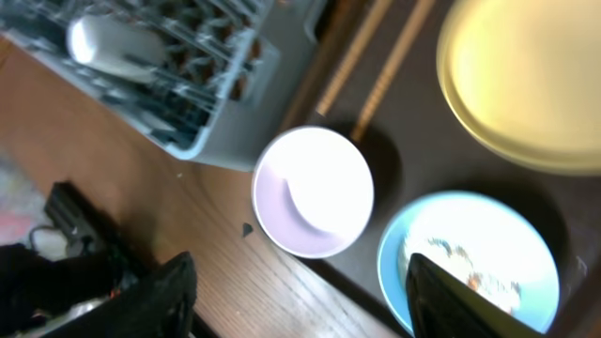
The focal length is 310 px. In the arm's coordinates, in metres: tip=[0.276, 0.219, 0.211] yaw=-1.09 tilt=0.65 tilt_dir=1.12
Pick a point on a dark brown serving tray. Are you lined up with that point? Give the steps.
Dark brown serving tray: at (426, 159)
Going straight down, the gripper lands at: (386, 223)
Offset right in the image ≈ 0.032 m
Offset up in the image ≈ 0.058 m
Image right, in the arm's axes = (cos(yaw), sin(yaw)) = (cos(-1.09), sin(-1.09)) = (0.462, -0.887)
Image up, in the arm's axes = (-sin(yaw), cos(yaw)) = (0.887, 0.462)
Move = offset right × image right + offset up × image up = 0.032 × (0.462, -0.887) + 0.058 × (0.887, 0.462) = (0.066, -0.002) m
Goal = tip + move = (0.276, 0.219) + (0.066, -0.002) = (0.342, 0.217) m
Distance to move = √(0.066² + (-0.002)²) = 0.066 m
Lined up (within 0.02 m)? 0.066 ≥ 0.02, so no
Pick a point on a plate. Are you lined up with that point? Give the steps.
Plate: at (460, 217)
Going straight down, the gripper lands at: (386, 223)
Offset right in the image ≈ 0.057 m
Offset up in the image ≈ 0.006 m
Image right, in the arm's axes = (cos(yaw), sin(yaw)) = (cos(-1.09), sin(-1.09)) = (0.462, -0.887)
Image up, in the arm's axes = (-sin(yaw), cos(yaw)) = (0.887, 0.462)
Move = offset right × image right + offset up × image up = 0.057 × (0.462, -0.887) + 0.006 × (0.887, 0.462) = (0.032, -0.048) m
Goal = tip + move = (0.276, 0.219) + (0.032, -0.048) = (0.308, 0.171) m
Distance to move = √(0.032² + (-0.048)²) = 0.058 m
Lined up (within 0.02 m)? 0.058 ≥ 0.02, so no
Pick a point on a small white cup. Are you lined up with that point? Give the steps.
Small white cup: at (103, 38)
Going straight down, the gripper lands at: (386, 223)
Offset right in the image ≈ -0.309 m
Offset up in the image ≈ 0.205 m
Image right, in the arm's axes = (cos(yaw), sin(yaw)) = (cos(-1.09), sin(-1.09)) = (0.462, -0.887)
Image up, in the arm's axes = (-sin(yaw), cos(yaw)) = (0.887, 0.462)
Move = offset right × image right + offset up × image up = -0.309 × (0.462, -0.887) + 0.205 × (0.887, 0.462) = (0.039, 0.369) m
Goal = tip + move = (0.276, 0.219) + (0.039, 0.369) = (0.315, 0.588) m
Distance to move = √(0.039² + 0.369²) = 0.371 m
Lined up (within 0.02 m)? 0.371 ≥ 0.02, so no
